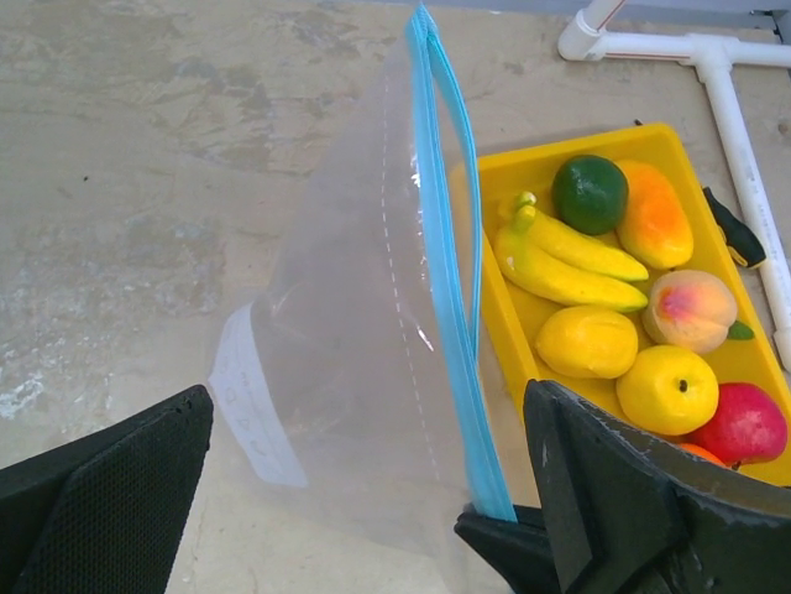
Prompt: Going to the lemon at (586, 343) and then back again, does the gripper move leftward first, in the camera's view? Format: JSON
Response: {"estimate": "no"}

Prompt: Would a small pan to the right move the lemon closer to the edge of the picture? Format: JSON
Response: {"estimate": "no"}

